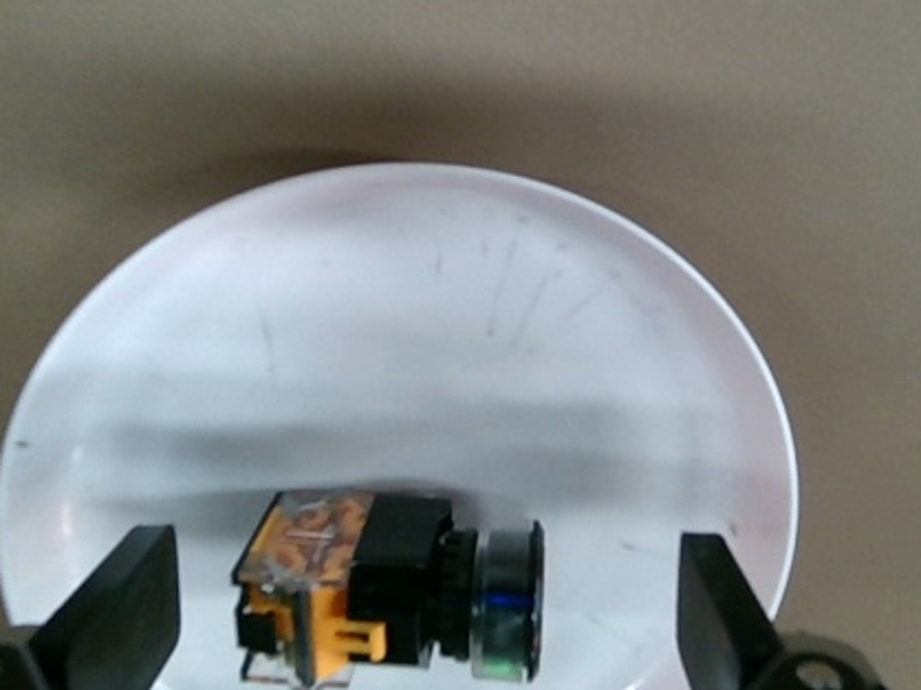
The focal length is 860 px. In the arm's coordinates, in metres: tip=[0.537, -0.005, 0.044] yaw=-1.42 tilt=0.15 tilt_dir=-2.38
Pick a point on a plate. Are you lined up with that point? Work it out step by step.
Plate: at (474, 336)
Spot straight below the gripper: (429, 437)
Offset right in the image: about 0.012 m
Offset up in the image: about 0.026 m
Image right, in the arm's axes = (cos(yaw), sin(yaw)) = (cos(-1.42), sin(-1.42)) = (0.150, -0.989)
Image up, in the arm's axes = (-sin(yaw), cos(yaw)) = (0.989, 0.150)
Move = offset right * image right + offset up * image up = 0.012 * (0.150, -0.989) + 0.026 * (0.989, 0.150) = (0.028, -0.008) m
Goal = tip + move = (0.537, -0.005) + (0.028, -0.008) = (0.565, -0.013) m
Length of the move = sqrt(0.028^2 + (-0.008)^2) = 0.029 m
Lined up (within 0.02 m)? 0.029 >= 0.02, so no
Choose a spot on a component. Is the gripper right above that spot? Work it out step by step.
Component: at (351, 578)
Spot straight below the gripper: (429, 437)
Offset right in the image: about -0.018 m
Offset up in the image: about -0.017 m
Image right, in the arm's axes = (cos(yaw), sin(yaw)) = (cos(-1.42), sin(-1.42)) = (0.150, -0.989)
Image up, in the arm's axes = (-sin(yaw), cos(yaw)) = (0.989, 0.150)
Move = offset right * image right + offset up * image up = -0.018 * (0.150, -0.989) + (-0.017) * (0.989, 0.150) = (-0.020, 0.015) m
Goal = tip + move = (0.537, -0.005) + (-0.020, 0.015) = (0.517, 0.010) m
Length of the move = sqrt((-0.020)^2 + 0.015^2) = 0.025 m
Lined up (within 0.02 m)? 0.025 >= 0.02, so no
